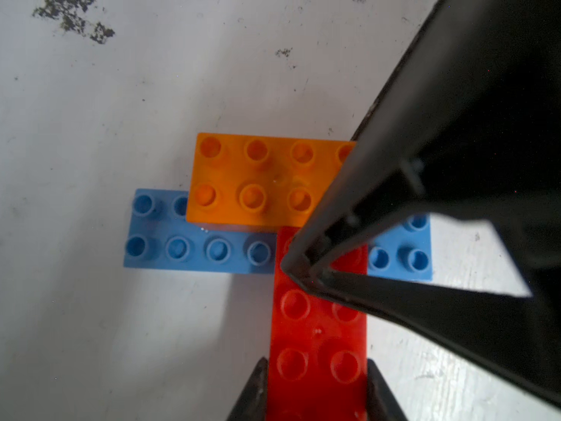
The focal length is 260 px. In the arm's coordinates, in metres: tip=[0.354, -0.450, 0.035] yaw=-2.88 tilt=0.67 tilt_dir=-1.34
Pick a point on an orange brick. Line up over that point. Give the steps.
Orange brick: at (256, 177)
Where the gripper would land: (315, 366)
Error right in the picture: about -0.022 m
Error up in the picture: about 0.064 m
Picture right, in the arm's axes = (cos(yaw), sin(yaw)) = (cos(-2.88), sin(-2.88)) = (-0.966, -0.259)
Picture up, in the arm's axes = (-sin(yaw), cos(yaw)) = (0.259, -0.966)
Move = error right * picture right + error up * picture up = -0.022 * (-0.966, -0.259) + 0.064 * (0.259, -0.966) = (0.038, -0.056) m
New position = tip + move = (0.354, -0.450) + (0.038, -0.056) = (0.392, -0.506) m
Length of the move = sqrt(0.038^2 + (-0.056)^2) = 0.068 m
Already lined up (within 0.02 m)? 0.068 >= 0.02, so no
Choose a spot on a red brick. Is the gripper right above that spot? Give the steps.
Red brick: at (319, 326)
Where the gripper would land: (315, 366)
Error right in the picture: about 0.001 m
Error up in the picture: about 0.015 m
Picture right, in the arm's axes = (cos(yaw), sin(yaw)) = (cos(-2.88), sin(-2.88)) = (-0.966, -0.259)
Picture up, in the arm's axes = (-sin(yaw), cos(yaw)) = (0.259, -0.966)
Move = error right * picture right + error up * picture up = 0.001 * (-0.966, -0.259) + 0.015 * (0.259, -0.966) = (0.003, -0.015) m
New position = tip + move = (0.354, -0.450) + (0.003, -0.015) = (0.357, -0.465) m
Length of the move = sqrt(0.003^2 + (-0.015)^2) = 0.015 m
Lined up (within 0.02 m)? 0.015 < 0.02, so yes
